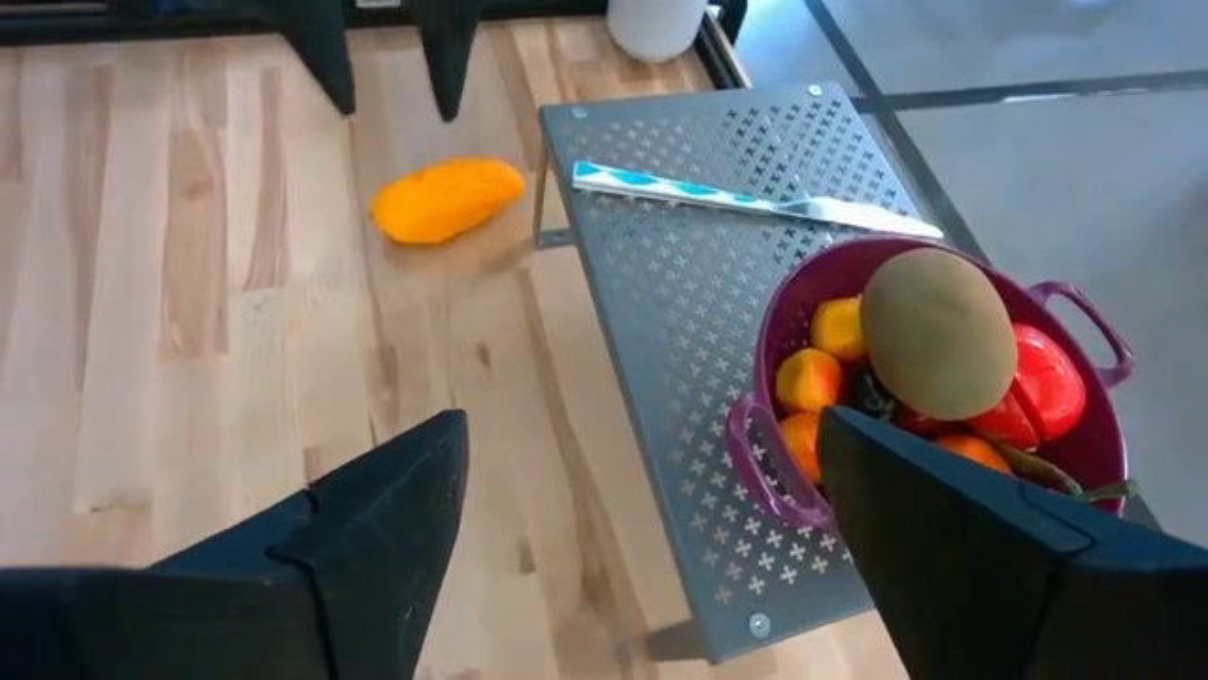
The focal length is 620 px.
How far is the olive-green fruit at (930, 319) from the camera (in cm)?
23.7
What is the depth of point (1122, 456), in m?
0.239
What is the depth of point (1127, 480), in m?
0.233
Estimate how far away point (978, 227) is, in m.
1.759
